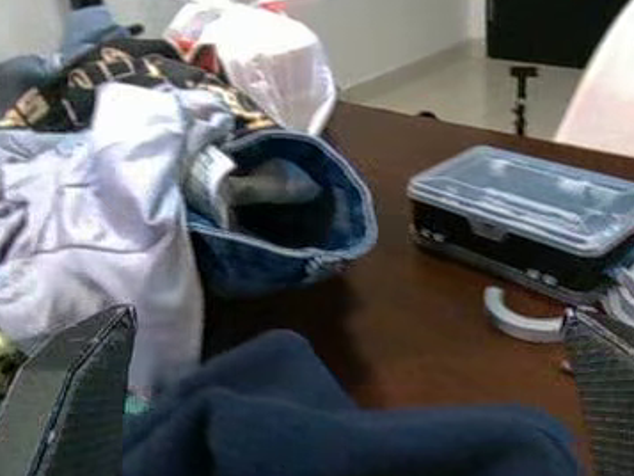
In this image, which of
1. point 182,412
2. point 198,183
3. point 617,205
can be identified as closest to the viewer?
point 182,412

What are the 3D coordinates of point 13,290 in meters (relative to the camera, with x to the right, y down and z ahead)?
(-0.119, 0.021, 0.279)

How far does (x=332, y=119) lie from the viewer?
2.511ft

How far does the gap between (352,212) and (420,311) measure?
106 mm

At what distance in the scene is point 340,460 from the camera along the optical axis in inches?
6.73

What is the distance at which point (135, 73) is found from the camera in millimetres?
460

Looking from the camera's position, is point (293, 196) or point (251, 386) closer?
point (251, 386)

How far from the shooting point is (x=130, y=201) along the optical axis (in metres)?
0.291

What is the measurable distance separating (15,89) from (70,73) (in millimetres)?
38

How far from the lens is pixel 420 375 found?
38.5 centimetres

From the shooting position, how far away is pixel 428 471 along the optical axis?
176mm

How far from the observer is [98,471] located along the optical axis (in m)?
0.089

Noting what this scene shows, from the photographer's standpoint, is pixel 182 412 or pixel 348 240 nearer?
pixel 182 412

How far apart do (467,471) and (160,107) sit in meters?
0.230

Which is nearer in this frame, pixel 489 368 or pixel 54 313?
pixel 54 313

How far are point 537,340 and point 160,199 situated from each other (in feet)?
0.728

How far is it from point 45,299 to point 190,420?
10.8 cm

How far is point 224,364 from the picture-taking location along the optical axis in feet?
0.842

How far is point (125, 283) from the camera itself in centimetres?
28.1

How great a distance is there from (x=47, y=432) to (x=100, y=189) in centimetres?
23.5

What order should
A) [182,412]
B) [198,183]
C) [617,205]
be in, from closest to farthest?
1. [182,412]
2. [198,183]
3. [617,205]

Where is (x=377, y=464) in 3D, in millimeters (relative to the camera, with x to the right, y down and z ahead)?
(14, 54, 173)

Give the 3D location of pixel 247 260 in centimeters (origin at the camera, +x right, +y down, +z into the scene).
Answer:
(-3.0, 1.0, 31.1)
